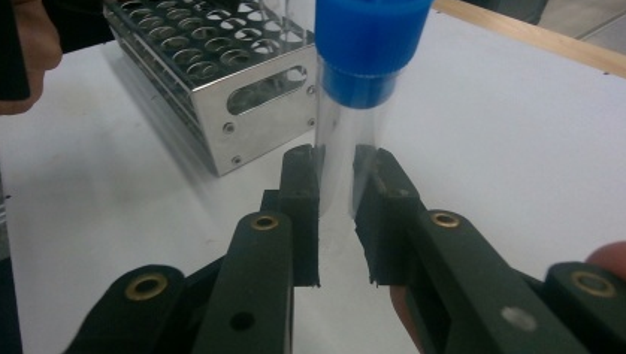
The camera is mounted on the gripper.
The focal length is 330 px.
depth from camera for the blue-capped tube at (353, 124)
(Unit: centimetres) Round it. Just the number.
7
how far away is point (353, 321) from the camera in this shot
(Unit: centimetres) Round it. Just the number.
17
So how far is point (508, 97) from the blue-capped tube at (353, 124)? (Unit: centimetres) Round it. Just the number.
29
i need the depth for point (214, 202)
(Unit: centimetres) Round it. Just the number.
22
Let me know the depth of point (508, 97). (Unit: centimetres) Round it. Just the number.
30
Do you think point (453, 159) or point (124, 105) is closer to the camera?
point (453, 159)
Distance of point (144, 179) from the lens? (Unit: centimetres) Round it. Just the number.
24
